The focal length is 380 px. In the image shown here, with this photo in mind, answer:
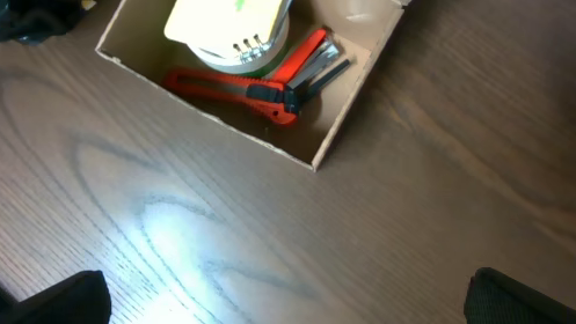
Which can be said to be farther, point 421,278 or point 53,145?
point 53,145

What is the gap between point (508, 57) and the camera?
1.174ft

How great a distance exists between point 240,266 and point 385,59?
9.69 inches

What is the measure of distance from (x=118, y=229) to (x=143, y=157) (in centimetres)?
7.6

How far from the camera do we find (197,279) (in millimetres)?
368

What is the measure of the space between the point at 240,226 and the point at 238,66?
0.505ft

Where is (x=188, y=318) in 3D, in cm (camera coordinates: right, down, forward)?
(-9.7, 15.4, 36.7)

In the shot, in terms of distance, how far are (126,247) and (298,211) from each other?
0.176m

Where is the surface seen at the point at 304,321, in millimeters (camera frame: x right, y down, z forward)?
(15, 152, 358)

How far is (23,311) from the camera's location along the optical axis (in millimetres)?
69

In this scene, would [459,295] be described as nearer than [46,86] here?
Yes

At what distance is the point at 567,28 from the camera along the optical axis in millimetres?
355

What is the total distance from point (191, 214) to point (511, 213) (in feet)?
0.999

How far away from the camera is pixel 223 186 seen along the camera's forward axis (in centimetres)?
37.1

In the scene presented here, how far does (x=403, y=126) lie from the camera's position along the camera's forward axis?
36.1 centimetres

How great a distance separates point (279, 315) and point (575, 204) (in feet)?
0.967

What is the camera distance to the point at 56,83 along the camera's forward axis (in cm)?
38.8

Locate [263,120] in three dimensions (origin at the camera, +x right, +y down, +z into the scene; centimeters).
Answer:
(-2.4, -4.0, 37.0)

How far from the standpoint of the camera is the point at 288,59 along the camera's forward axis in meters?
0.350

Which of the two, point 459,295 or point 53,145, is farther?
point 53,145

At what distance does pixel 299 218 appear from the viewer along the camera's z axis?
36.4cm
